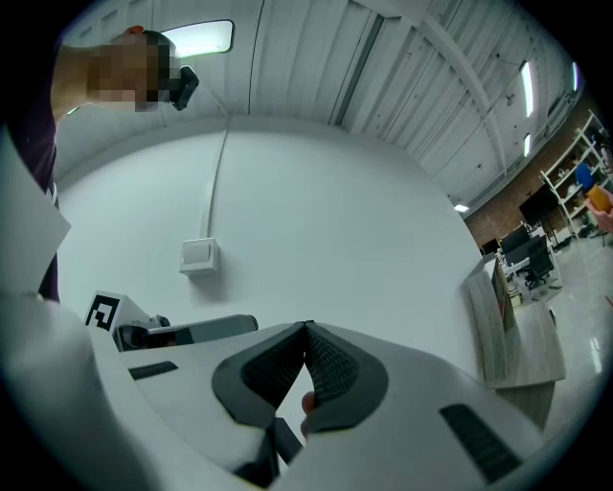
From the look of it, point <330, 118> is 104.5 centimeters from the camera.
Taking depth into account, point <311, 314> and point <345, 314> are 9.4 centimeters apart.
Of point <345, 314> and point <207, 172>, the more remote from the camera is point <207, 172>.
The distance separating point <235, 228> and point <234, 173> is roughly 27.1 centimeters.
